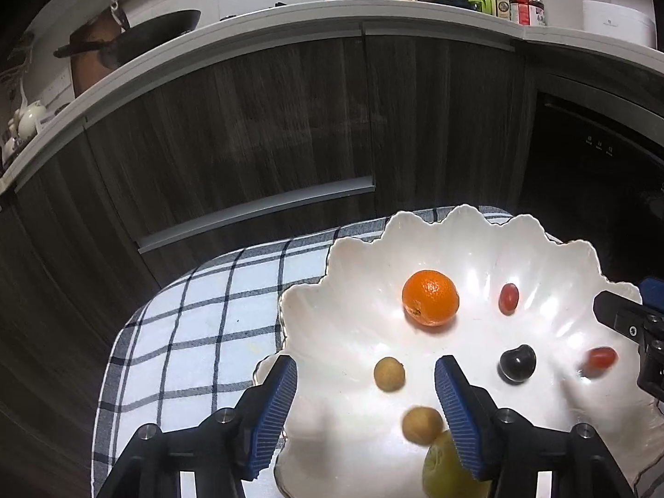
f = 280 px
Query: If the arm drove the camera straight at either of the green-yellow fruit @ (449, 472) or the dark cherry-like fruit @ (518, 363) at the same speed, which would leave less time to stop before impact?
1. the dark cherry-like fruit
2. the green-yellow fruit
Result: 2. the green-yellow fruit
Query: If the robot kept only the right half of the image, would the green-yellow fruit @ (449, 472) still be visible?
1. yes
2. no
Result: 1. yes
